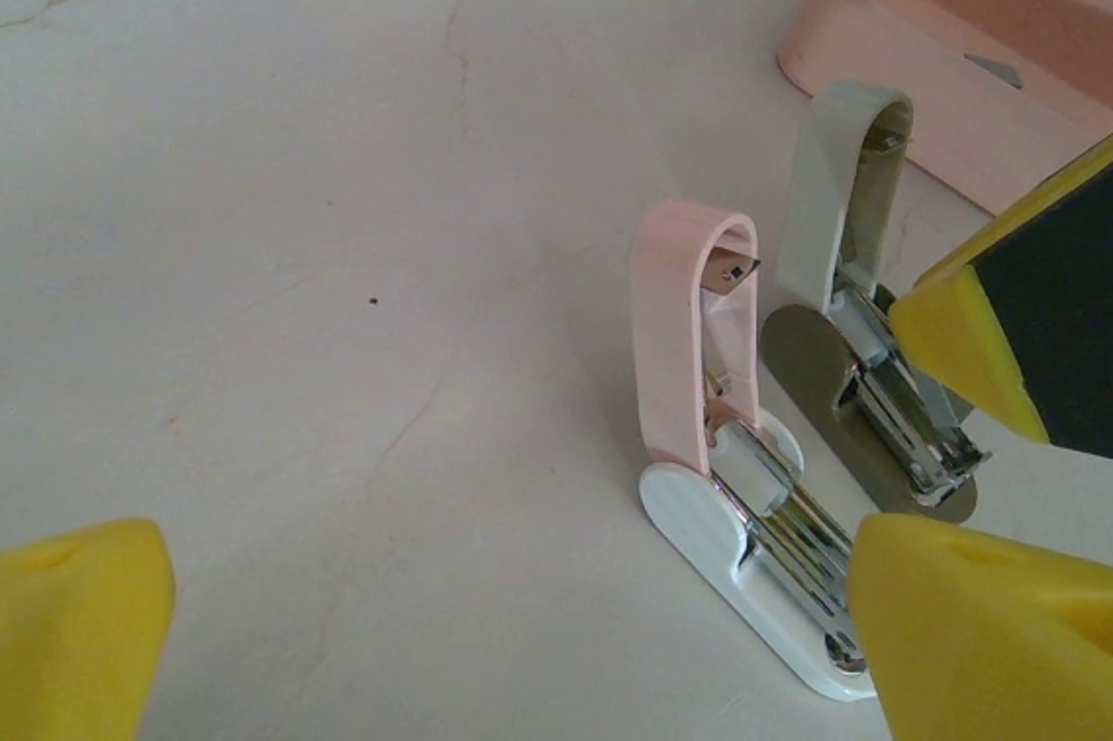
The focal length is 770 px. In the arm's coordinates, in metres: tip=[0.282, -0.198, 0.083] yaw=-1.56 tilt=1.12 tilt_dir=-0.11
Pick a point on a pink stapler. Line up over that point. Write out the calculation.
Pink stapler: at (722, 445)
Spot straight below the gripper: (420, 666)
Offset right in the image ≈ 0.058 m
Offset up in the image ≈ 0.041 m
Image right, in the arm's axes = (cos(yaw), sin(yaw)) = (cos(-1.56), sin(-1.56)) = (0.011, -1.000)
Image up, in the arm's axes = (-sin(yaw), cos(yaw)) = (1.000, 0.011)
Move = offset right × image right + offset up × image up = 0.058 × (0.011, -1.000) + 0.041 × (1.000, 0.011) = (0.042, -0.058) m
Target = tip + move = (0.282, -0.198) + (0.042, -0.058) = (0.324, -0.256) m
Distance to move = √(0.042² + (-0.058)²) = 0.072 m
Lined up before the move (within 0.02 m)? 0.072 ≥ 0.02, so no
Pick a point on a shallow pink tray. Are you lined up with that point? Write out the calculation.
Shallow pink tray: at (968, 14)
Spot straight below the gripper: (420, 666)
Offset right in the image ≈ 0.227 m
Offset up in the image ≈ 0.269 m
Image right, in the arm's axes = (cos(yaw), sin(yaw)) = (cos(-1.56), sin(-1.56)) = (0.011, -1.000)
Image up, in the arm's axes = (-sin(yaw), cos(yaw)) = (1.000, 0.011)
Move = offset right × image right + offset up × image up = 0.227 × (0.011, -1.000) + 0.269 × (1.000, 0.011) = (0.271, -0.224) m
Target = tip + move = (0.282, -0.198) + (0.271, -0.224) = (0.553, -0.422) m
Distance to move = √(0.271² + (-0.224)²) = 0.352 m
Lined up (within 0.02 m)? 0.352 ≥ 0.02, so no
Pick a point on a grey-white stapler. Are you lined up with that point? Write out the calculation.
Grey-white stapler: at (839, 251)
Spot straight below the gripper: (420, 666)
Offset right in the image ≈ 0.089 m
Offset up in the image ≈ 0.086 m
Image right, in the arm's axes = (cos(yaw), sin(yaw)) = (cos(-1.56), sin(-1.56)) = (0.011, -1.000)
Image up, in the arm's axes = (-sin(yaw), cos(yaw)) = (1.000, 0.011)
Move = offset right × image right + offset up × image up = 0.089 × (0.011, -1.000) + 0.086 × (1.000, 0.011) = (0.087, -0.088) m
Target = tip + move = (0.282, -0.198) + (0.087, -0.088) = (0.369, -0.286) m
Distance to move = √(0.087² + (-0.088)²) = 0.124 m
Lined up (within 0.02 m)? 0.124 ≥ 0.02, so no
